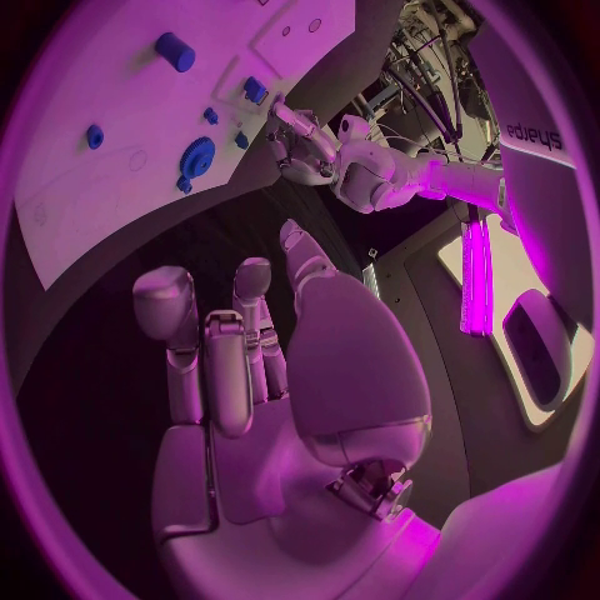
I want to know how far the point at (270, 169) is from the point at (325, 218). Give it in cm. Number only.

188.7

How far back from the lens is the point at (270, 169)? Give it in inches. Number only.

21.6

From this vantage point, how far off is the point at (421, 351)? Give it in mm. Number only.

1291

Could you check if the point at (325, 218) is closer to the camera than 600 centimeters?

yes

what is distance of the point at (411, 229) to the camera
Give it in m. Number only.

2.308

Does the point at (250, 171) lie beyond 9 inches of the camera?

yes

